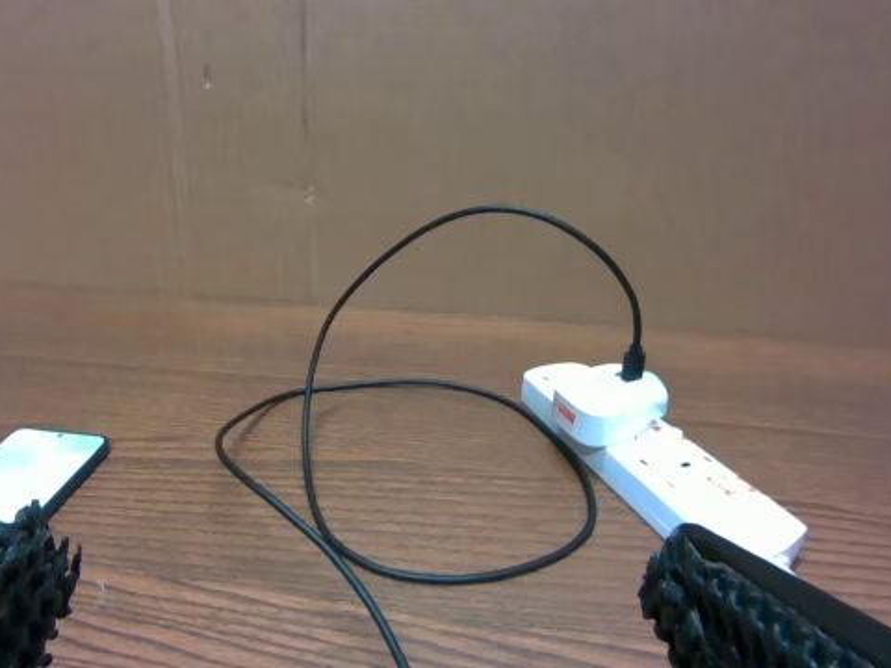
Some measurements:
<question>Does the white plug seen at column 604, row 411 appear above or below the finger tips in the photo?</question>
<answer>above</answer>
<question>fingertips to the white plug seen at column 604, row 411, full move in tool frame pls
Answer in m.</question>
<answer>0.141 metres to the right, then 0.129 metres down, then 0.249 metres forward</answer>
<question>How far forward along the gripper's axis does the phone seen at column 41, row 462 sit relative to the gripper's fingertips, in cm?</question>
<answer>24.8 centimetres</answer>
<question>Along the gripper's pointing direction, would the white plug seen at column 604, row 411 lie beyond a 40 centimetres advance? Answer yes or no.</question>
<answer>no</answer>
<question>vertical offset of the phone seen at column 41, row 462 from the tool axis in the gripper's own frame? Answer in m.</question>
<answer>0.170 metres down</answer>
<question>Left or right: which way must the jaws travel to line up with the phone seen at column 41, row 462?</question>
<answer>left</answer>
